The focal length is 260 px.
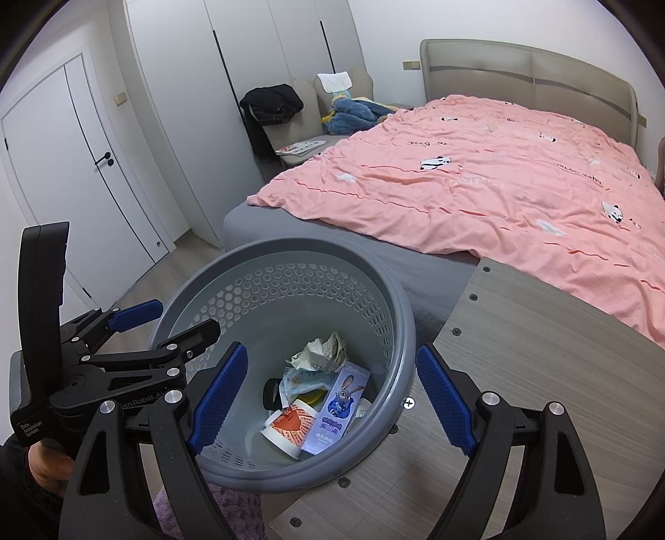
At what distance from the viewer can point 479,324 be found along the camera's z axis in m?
0.191

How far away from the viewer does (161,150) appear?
121.3 centimetres

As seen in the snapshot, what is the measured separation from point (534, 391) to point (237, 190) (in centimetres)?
174.8

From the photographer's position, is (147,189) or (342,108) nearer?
(342,108)

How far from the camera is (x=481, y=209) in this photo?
0.448 m

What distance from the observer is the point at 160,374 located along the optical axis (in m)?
0.101

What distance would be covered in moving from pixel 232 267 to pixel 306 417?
23.5 cm

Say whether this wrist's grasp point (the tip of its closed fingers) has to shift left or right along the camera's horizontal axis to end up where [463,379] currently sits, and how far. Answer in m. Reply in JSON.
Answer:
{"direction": "right", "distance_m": 0.048}

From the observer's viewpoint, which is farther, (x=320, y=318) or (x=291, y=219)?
(x=291, y=219)

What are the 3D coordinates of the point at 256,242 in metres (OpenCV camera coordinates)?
(-0.093, -0.044, 0.299)

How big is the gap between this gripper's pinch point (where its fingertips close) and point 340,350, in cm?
24.3

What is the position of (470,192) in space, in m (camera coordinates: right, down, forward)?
(0.315, -0.196, 0.502)

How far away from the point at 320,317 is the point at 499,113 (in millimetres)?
1725

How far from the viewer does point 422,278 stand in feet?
1.378

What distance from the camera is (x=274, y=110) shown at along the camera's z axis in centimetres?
126.2

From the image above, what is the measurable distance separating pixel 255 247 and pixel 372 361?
21.3 centimetres

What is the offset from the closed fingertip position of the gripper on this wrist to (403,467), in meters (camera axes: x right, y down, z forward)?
(0.046, 0.088, 0.000)

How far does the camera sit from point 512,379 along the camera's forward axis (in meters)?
0.148

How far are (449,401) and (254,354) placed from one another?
1.128 feet

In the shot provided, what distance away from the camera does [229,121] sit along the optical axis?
129.4 cm

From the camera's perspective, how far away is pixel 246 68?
1.186 meters

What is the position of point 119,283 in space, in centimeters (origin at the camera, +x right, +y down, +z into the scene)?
(-170.9, 4.4, 152.2)

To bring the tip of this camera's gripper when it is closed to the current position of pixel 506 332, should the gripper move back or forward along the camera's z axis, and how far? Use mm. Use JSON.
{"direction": "forward", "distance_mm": 48}

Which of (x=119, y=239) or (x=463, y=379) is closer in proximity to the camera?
(x=463, y=379)

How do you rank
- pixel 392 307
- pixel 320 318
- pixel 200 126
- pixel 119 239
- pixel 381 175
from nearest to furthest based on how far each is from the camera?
pixel 392 307, pixel 320 318, pixel 381 175, pixel 200 126, pixel 119 239

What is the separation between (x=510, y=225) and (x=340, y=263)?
36.4 centimetres

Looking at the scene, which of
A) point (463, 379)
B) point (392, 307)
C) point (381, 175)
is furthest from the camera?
point (381, 175)
